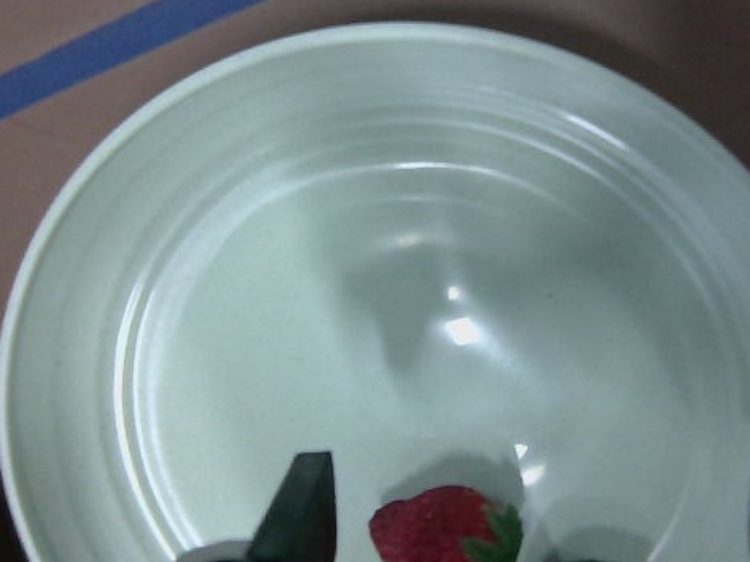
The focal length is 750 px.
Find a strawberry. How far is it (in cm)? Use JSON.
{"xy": [446, 541], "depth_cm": 17.4}
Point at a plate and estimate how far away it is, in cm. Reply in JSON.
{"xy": [438, 255], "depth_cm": 17.6}
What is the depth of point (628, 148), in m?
0.157
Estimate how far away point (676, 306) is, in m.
0.170
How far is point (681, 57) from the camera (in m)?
0.165
